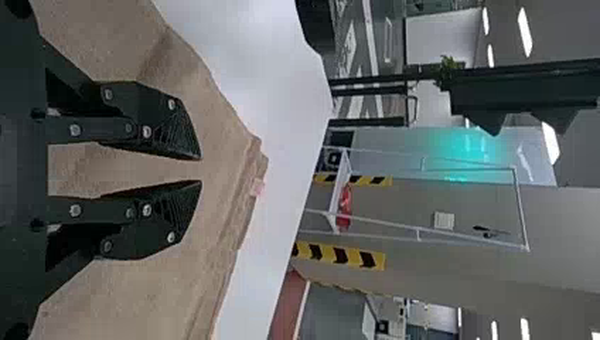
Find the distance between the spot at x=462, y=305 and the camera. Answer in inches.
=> 92.5in.
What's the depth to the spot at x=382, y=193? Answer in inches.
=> 92.4in.
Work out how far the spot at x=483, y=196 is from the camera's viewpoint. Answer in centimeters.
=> 210.6cm.
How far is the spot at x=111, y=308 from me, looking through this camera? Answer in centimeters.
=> 25.1cm.
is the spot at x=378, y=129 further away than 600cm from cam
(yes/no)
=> No.
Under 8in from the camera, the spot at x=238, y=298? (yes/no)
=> No.
